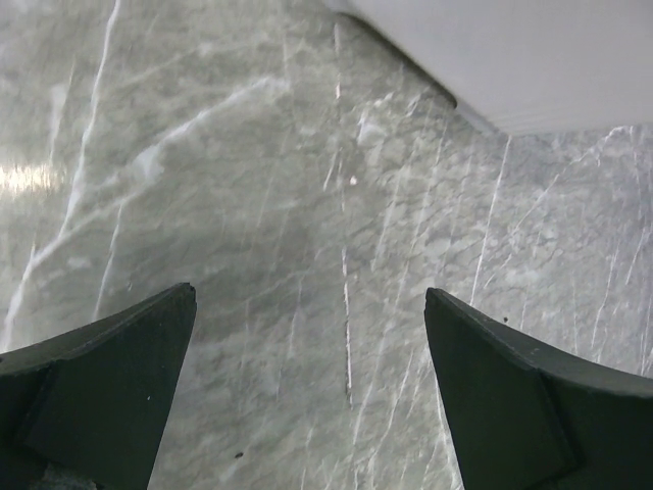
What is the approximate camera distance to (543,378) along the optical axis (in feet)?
0.23

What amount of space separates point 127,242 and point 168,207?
26 mm

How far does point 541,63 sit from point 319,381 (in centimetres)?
21.8

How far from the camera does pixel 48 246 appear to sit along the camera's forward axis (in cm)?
17.2

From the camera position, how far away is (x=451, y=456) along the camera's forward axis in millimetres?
316

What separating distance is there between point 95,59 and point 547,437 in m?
0.21

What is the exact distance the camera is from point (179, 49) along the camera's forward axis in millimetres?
197

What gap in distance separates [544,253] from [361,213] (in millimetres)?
219

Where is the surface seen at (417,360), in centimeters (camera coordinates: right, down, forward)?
(6.8, 8.3, 29.2)

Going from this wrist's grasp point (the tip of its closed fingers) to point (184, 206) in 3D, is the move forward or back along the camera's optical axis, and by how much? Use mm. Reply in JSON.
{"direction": "forward", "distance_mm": 52}

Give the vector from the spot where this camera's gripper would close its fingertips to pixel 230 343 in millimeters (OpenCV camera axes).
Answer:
(-46, 34, 67)

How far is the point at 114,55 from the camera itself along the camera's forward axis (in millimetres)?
182

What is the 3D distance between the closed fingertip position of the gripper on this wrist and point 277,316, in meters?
0.09

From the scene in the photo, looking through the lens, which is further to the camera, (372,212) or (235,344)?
(372,212)

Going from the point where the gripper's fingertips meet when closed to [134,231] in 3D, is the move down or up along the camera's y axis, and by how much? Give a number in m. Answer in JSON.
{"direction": "up", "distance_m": 0.026}

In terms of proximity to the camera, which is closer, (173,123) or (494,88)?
(173,123)

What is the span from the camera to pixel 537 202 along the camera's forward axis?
36.7 centimetres

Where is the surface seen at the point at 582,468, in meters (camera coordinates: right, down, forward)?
(0.040, 0.034, 0.062)

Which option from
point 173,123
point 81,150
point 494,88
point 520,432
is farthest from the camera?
point 494,88

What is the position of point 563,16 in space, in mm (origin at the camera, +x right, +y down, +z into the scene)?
(105, -102, 174)

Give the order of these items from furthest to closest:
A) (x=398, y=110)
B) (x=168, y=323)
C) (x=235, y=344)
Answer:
(x=398, y=110), (x=235, y=344), (x=168, y=323)

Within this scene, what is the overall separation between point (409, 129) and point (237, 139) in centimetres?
12.7

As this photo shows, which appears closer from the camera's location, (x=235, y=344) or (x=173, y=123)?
(x=173, y=123)

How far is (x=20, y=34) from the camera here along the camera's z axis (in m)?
0.16

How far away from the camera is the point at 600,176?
430 mm

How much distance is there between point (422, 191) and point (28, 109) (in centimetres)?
23.2

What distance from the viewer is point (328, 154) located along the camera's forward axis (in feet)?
0.80
